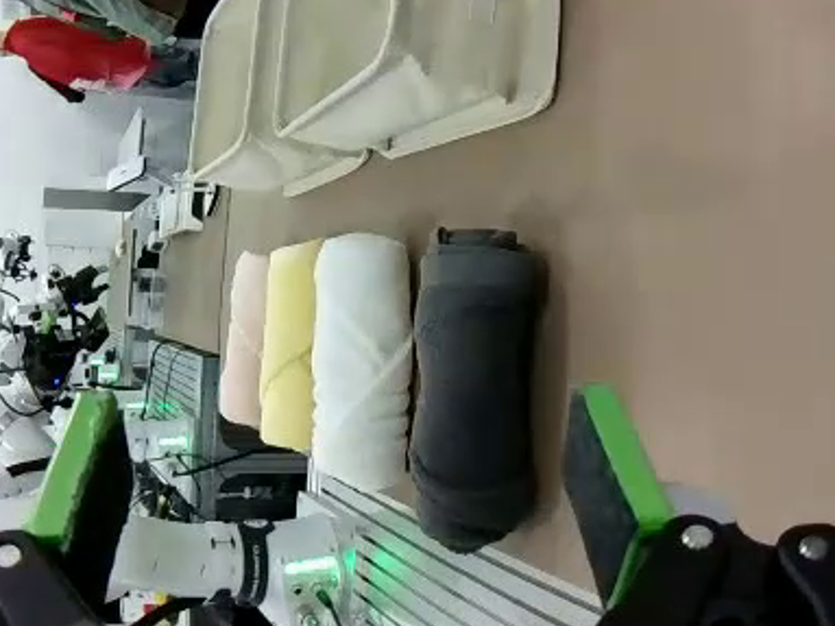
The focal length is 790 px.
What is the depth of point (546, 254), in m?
0.527
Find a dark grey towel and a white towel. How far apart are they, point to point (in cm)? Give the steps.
Dark grey towel: at (478, 284), depth ~ 49.4 cm
White towel: at (362, 347), depth ~ 64.6 cm
Offset across the image ~ 10.0 cm
Depth offset = 64.6 - 49.4 = 15.2 cm
Straight-line distance = sqrt(offset across the image**2 + depth offset**2) = sqrt(10.0**2 + 15.2**2) = 18.2 cm
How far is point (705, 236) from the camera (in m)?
0.395
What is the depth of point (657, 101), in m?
0.441
